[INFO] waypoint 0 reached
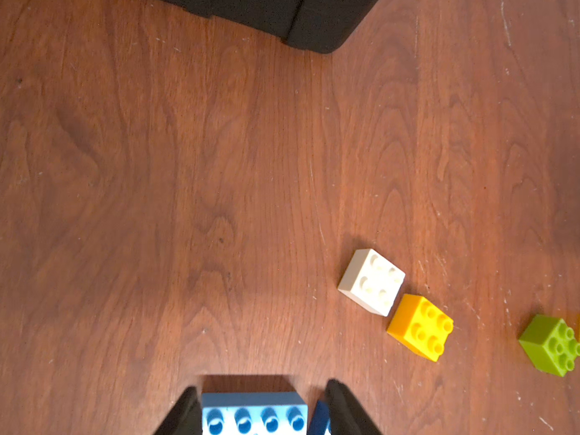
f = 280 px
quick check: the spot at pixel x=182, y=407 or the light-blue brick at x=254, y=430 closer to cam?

the spot at pixel x=182, y=407

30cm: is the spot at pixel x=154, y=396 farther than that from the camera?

no

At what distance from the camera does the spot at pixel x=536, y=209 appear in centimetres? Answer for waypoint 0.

26.8cm

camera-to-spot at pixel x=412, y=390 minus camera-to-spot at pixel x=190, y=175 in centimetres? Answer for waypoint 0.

3.4cm

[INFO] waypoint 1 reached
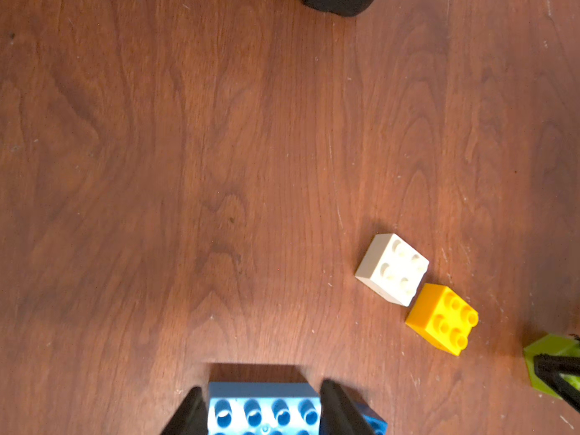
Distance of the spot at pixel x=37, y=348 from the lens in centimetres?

13.2cm

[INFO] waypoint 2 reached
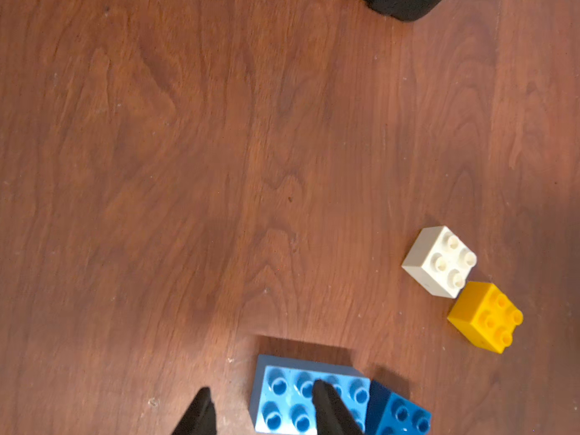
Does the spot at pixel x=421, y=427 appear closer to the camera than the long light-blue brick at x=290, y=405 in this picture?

no

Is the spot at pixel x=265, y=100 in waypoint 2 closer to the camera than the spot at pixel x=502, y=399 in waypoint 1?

yes

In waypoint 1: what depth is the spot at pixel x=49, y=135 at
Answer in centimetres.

14.0cm

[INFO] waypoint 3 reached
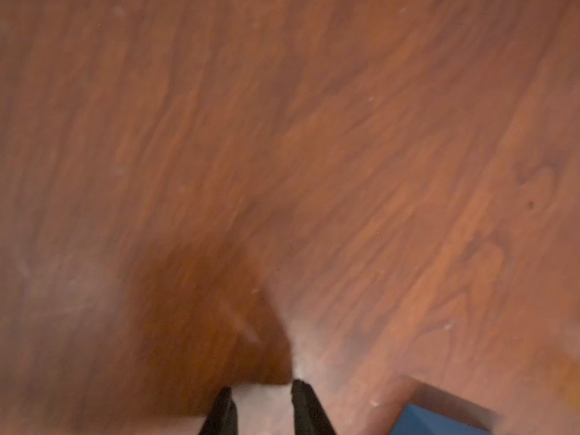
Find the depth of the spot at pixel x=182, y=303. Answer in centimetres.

7.9cm

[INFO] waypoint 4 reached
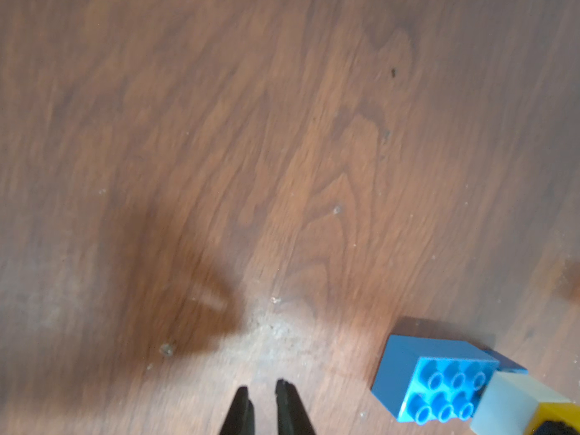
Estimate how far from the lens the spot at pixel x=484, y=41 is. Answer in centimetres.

13.1cm

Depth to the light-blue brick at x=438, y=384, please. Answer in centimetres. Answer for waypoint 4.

13.4cm

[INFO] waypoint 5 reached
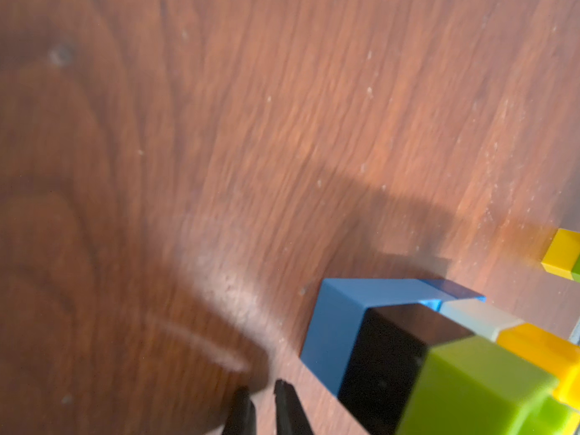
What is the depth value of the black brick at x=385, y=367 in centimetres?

7.5cm

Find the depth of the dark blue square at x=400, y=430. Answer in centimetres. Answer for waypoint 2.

16.3cm

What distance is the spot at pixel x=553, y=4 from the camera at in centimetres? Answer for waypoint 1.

26.0cm

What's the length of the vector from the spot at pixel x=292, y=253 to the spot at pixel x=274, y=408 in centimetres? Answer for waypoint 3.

5.4cm

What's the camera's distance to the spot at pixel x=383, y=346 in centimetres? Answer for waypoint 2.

18.6cm

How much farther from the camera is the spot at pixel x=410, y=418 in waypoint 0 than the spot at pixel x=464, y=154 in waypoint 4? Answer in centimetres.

6.9cm

